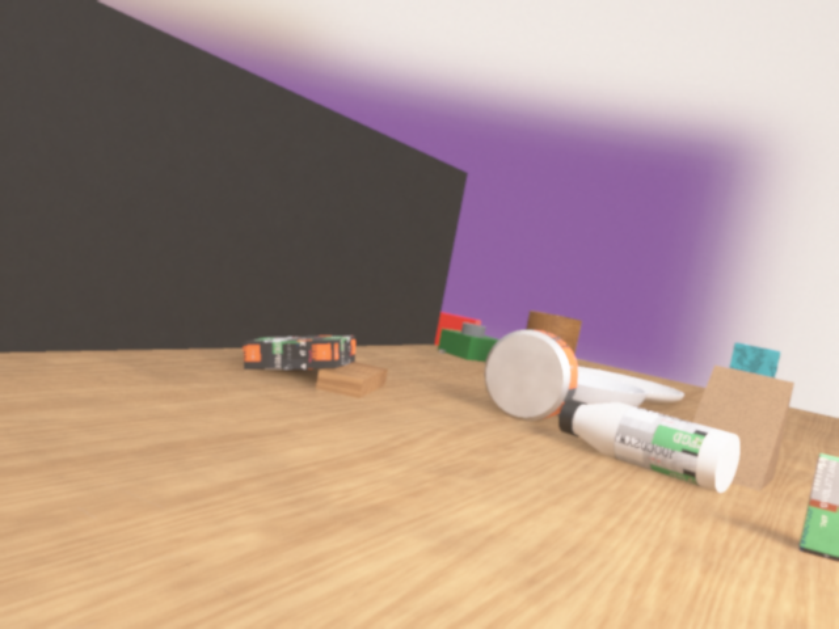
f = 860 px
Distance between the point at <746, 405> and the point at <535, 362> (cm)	19
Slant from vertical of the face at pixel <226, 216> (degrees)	0
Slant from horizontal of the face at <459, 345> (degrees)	90
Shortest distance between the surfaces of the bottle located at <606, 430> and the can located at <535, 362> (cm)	4
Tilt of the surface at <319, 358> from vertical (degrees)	0
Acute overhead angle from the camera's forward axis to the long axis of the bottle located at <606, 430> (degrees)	51
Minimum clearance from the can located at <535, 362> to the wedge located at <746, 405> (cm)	11
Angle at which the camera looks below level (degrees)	4
